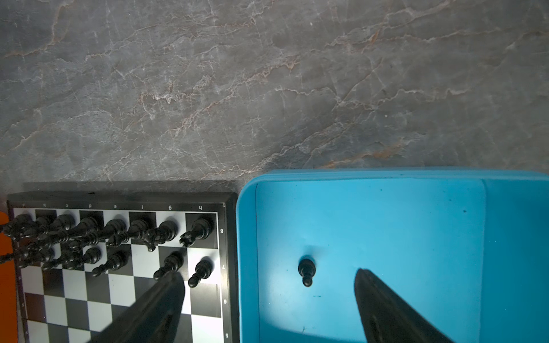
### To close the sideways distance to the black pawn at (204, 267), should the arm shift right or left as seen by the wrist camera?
left

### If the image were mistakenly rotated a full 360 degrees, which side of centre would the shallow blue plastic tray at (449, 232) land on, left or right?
right

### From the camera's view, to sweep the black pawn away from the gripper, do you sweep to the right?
no

